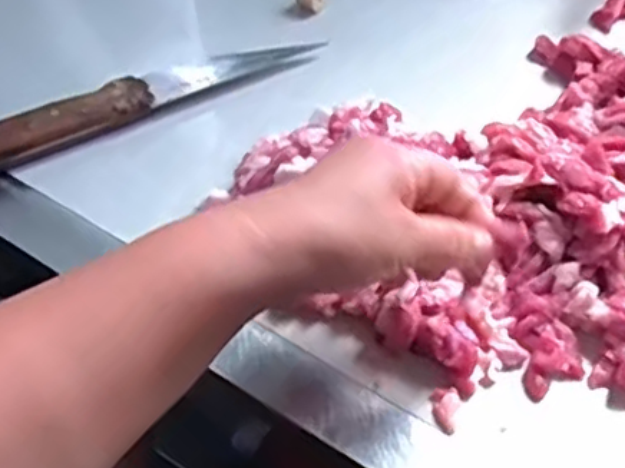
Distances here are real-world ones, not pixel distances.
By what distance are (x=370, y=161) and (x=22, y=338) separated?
159 millimetres

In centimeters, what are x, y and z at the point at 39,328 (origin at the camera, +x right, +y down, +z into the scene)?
(-9.9, 3.4, 31.4)

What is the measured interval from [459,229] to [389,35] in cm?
27.2

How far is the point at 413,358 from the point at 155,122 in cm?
24.0

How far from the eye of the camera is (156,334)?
0.33 metres

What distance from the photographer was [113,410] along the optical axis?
1.070 ft

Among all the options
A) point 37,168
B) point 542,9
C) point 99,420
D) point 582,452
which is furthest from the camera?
point 542,9

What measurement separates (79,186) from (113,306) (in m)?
0.26

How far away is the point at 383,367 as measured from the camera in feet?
1.49

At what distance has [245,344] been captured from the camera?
46.4cm

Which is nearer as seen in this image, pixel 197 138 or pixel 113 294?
pixel 113 294

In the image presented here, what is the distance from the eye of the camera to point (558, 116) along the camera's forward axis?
0.54m

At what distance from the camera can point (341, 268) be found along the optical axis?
35.7 cm

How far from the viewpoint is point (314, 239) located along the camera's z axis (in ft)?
1.14

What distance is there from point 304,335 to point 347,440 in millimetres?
67

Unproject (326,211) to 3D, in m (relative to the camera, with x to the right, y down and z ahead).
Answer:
(0.006, -0.009, 0.346)

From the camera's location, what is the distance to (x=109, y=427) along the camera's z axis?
328 millimetres

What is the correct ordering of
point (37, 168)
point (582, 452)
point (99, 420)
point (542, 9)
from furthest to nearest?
point (542, 9) → point (37, 168) → point (582, 452) → point (99, 420)

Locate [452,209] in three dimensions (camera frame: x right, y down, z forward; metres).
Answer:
(0.067, -0.012, 0.406)

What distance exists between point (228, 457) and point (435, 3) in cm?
55.0

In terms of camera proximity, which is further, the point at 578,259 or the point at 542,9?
the point at 542,9

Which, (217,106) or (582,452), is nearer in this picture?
(582,452)

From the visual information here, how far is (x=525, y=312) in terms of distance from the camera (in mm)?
457
